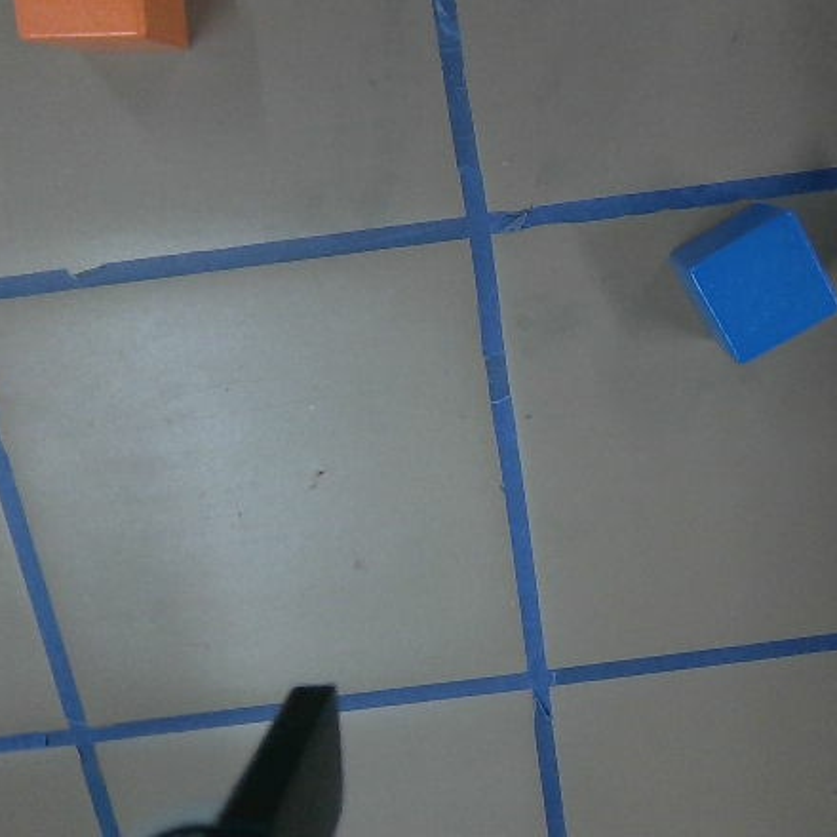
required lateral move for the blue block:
right
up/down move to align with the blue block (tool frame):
8 centimetres up
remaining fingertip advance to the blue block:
21 centimetres
